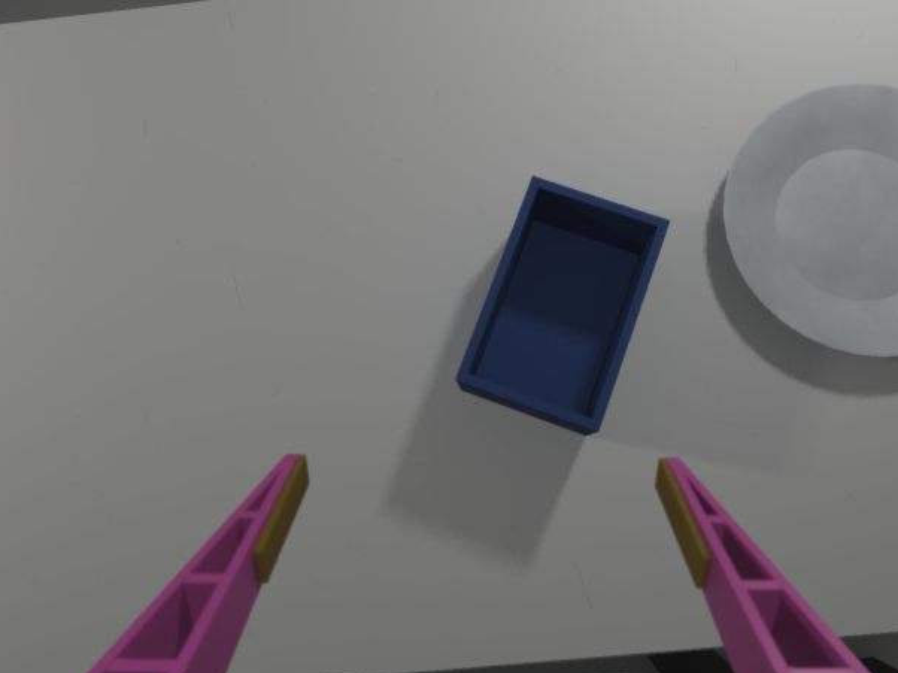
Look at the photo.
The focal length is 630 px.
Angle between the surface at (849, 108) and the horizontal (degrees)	24 deg
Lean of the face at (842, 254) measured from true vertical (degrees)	90 deg
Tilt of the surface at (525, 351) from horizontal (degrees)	0 deg
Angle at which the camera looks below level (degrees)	77 deg
